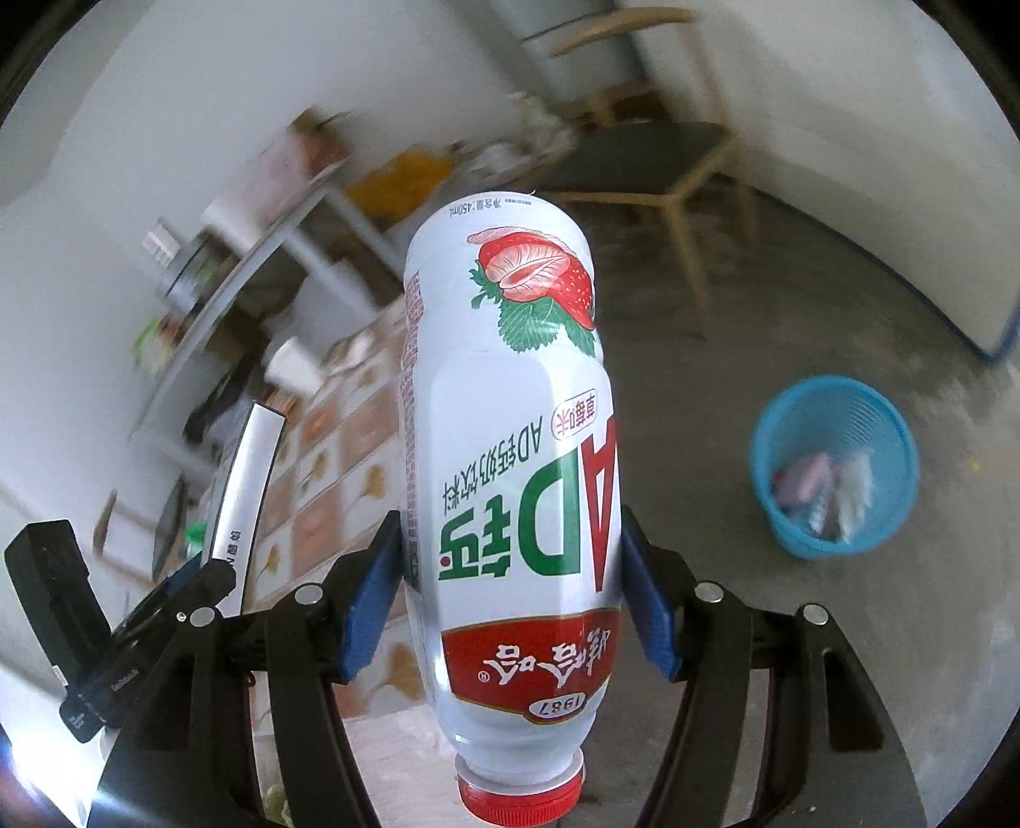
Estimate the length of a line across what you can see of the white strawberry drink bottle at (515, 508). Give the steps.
True size ≈ 5.6 cm
Endpoints: (404, 512), (618, 505)
Apparent size = √((618 − 404)² + (512 − 505)²) = 214 px
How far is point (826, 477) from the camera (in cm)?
46.1
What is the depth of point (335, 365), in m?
0.573
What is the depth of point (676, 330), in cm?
89.2
